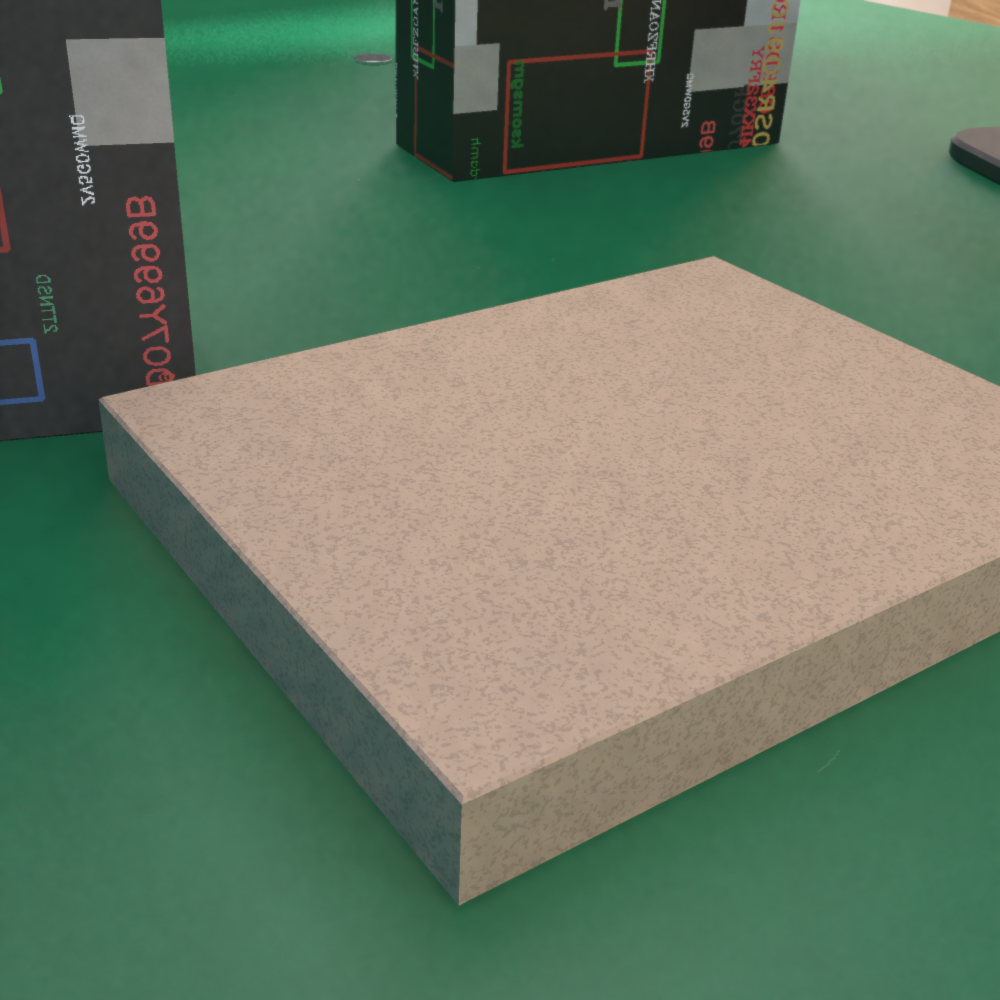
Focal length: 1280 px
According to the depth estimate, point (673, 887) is 8.3 inches from the camera.
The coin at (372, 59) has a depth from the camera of 28.2 inches.
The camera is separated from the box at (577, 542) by 10.1 inches.
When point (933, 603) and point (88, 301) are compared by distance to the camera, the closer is point (933, 603).
